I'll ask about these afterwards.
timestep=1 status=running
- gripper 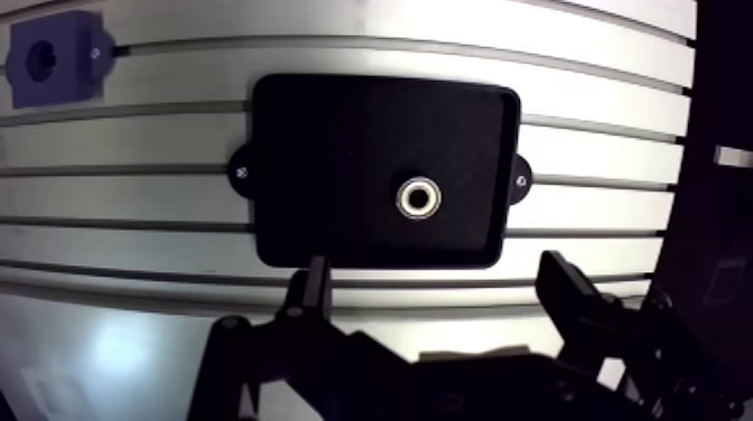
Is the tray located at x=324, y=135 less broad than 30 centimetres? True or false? true
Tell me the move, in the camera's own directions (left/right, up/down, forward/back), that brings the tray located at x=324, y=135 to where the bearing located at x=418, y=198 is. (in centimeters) right: 7.2 centimetres, down: 4.7 centimetres and forward: 1.6 centimetres
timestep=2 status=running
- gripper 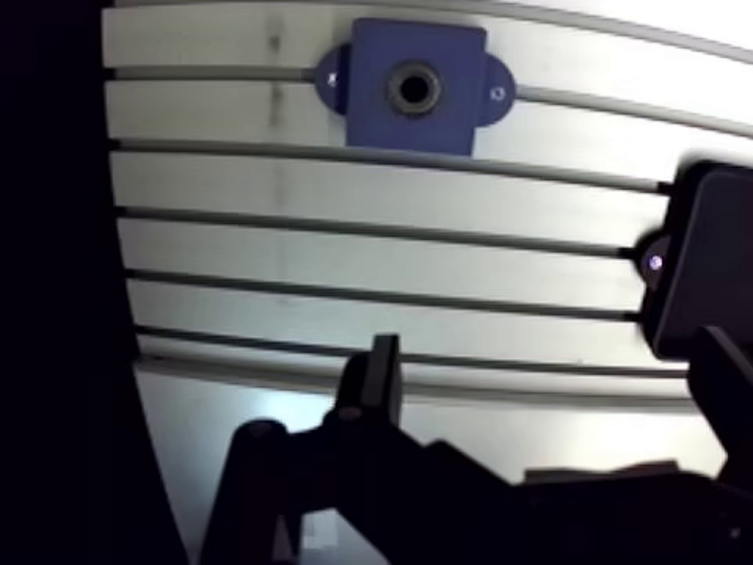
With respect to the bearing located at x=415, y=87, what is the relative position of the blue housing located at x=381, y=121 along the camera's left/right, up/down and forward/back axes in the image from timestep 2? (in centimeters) left: 1.9 centimetres, down: 1.8 centimetres and forward: 0.8 centimetres
